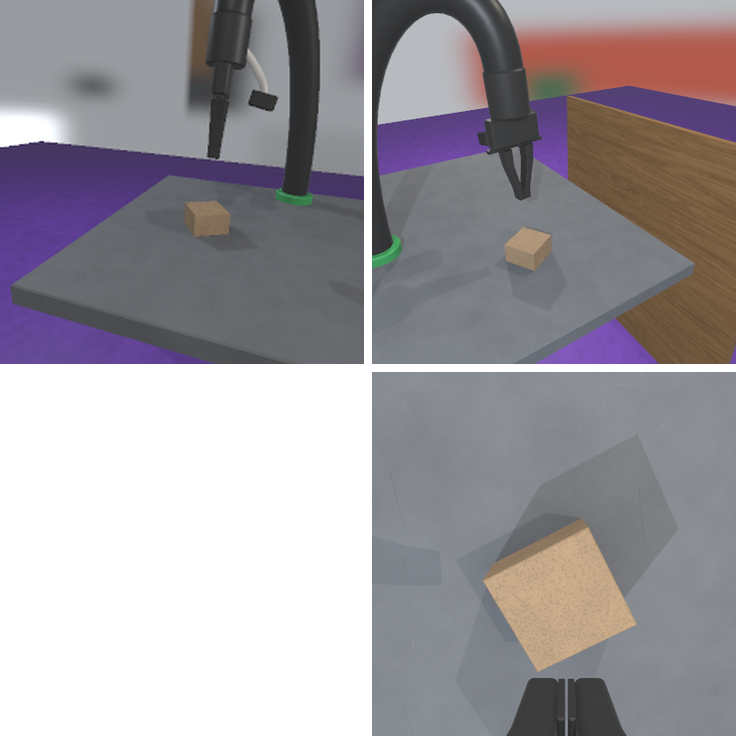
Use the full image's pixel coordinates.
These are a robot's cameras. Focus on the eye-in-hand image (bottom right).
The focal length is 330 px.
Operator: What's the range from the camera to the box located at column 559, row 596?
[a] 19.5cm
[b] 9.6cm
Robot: [a]
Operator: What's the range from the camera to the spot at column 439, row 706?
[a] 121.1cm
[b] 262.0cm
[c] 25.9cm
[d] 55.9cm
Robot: [c]
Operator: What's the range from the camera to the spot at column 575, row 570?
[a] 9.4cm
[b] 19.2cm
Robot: [b]
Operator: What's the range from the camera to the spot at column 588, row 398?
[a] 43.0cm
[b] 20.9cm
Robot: [b]
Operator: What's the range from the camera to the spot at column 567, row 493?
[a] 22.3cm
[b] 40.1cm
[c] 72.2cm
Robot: [a]
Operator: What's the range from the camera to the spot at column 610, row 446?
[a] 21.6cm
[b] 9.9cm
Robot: [a]
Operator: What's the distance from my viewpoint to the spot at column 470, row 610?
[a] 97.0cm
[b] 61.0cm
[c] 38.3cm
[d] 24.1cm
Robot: [d]
